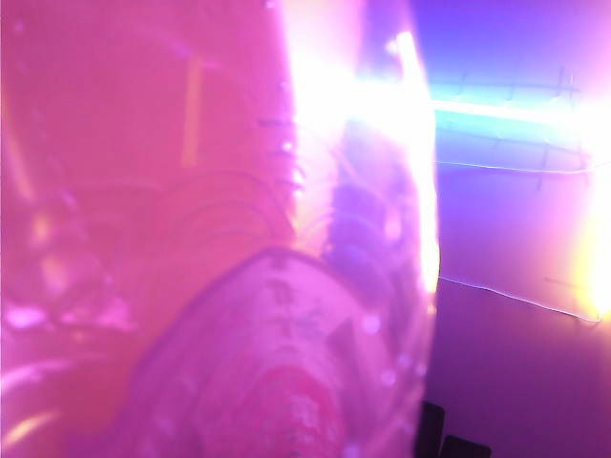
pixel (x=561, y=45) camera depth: 1.4 meters
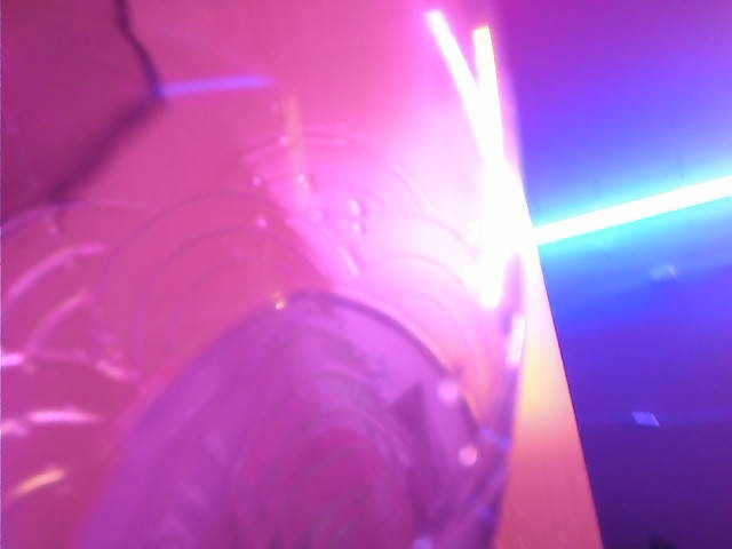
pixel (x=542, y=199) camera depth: 1.7 meters
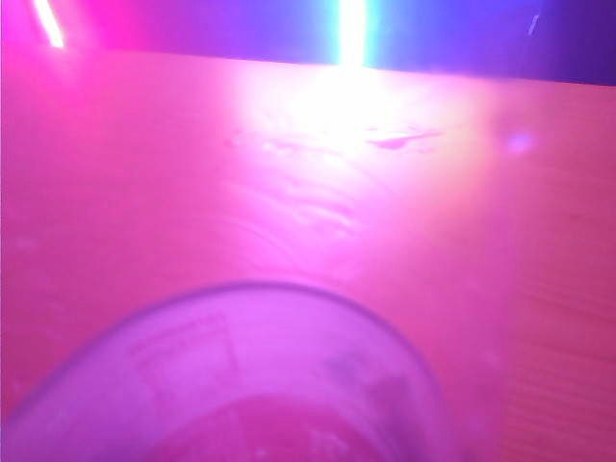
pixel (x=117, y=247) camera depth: 0.3 meters
